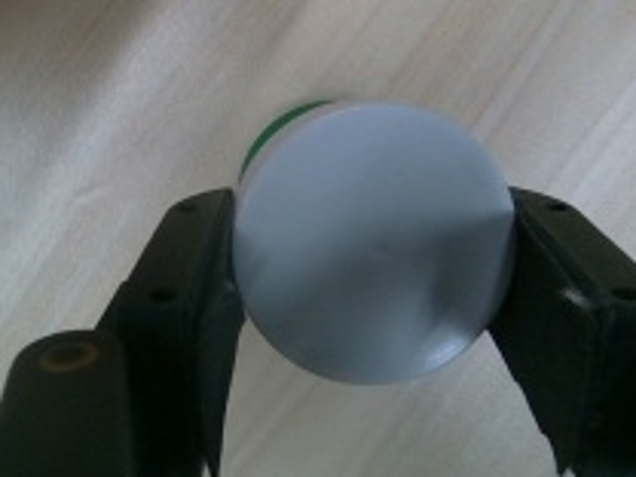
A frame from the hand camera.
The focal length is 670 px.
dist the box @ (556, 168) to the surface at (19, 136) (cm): No box in this image.
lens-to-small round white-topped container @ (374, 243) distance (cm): 9.1
